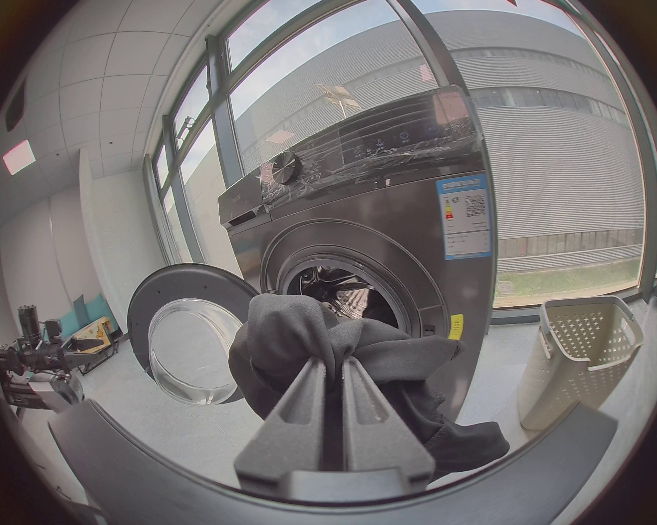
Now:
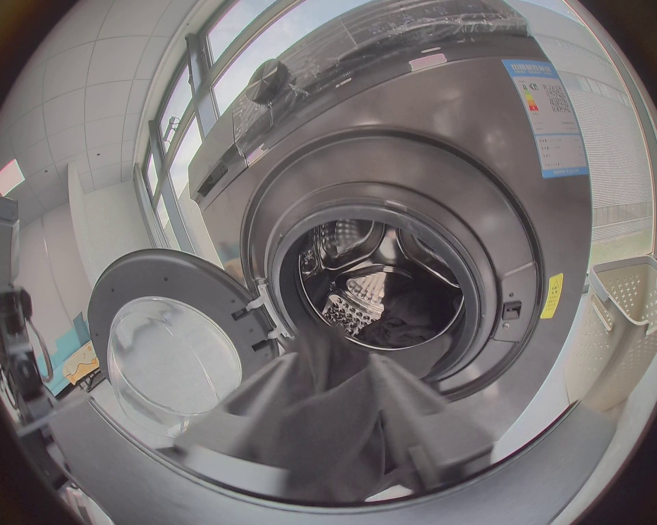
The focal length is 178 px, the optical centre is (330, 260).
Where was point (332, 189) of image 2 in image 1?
[323, 248]
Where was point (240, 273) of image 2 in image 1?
[258, 284]
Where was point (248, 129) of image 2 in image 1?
[272, 197]
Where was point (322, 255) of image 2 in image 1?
[319, 270]
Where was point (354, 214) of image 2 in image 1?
[335, 265]
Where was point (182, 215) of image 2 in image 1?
[191, 211]
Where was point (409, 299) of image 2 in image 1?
[381, 312]
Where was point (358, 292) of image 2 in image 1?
[346, 301]
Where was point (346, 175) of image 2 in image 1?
[332, 242]
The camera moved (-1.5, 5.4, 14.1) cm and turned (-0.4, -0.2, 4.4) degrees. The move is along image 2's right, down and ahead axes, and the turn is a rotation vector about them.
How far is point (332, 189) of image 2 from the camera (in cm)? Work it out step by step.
In image 1: (323, 248)
Lens distortion: small
Without the rotation = (323, 248) rotated by (0.4, 0.2, -4.4) degrees = (323, 247)
Disparity in y = 247 - 189 = 58 px
Pixels from centre = 247 - 260 = -13 px
Depth = (focal length * move down - pixels from centre * move ahead) / disparity = (178 * 5.4 - (-13) * 14.1) / 58 = (961.2 - (-183.3)) / 58 = 1144.5 / 58 = 19.7 cm
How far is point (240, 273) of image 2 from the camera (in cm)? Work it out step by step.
In image 1: (258, 284)
Lens distortion: small
Without the rotation = (258, 284) rotated by (0.4, 0.2, -4.4) degrees = (261, 288)
Disparity in x = 261 - 240 = 21 px
Pixels from centre = 261 - 330 = -69 px
Depth = (focal length * move right - pixels from centre * move ahead) / disparity = (178 * (-1.5) - (-69) * 14.1) / 21 = (-267 - (-972.9)) / 21 = 705.9 / 21 = 33.6 cm
